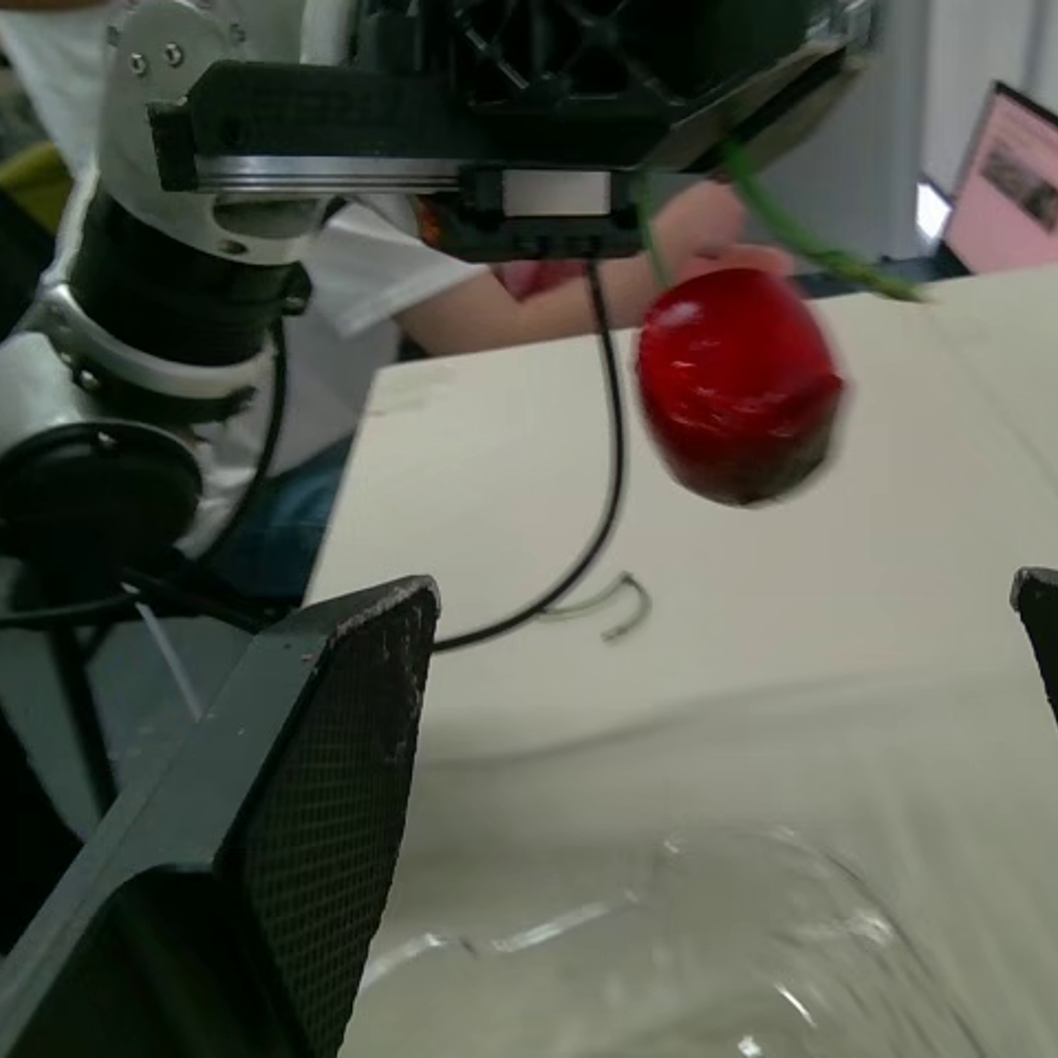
the cherry at 741,386 depth: 0.095m
grip width for the cherry at 741,386: 0.022m
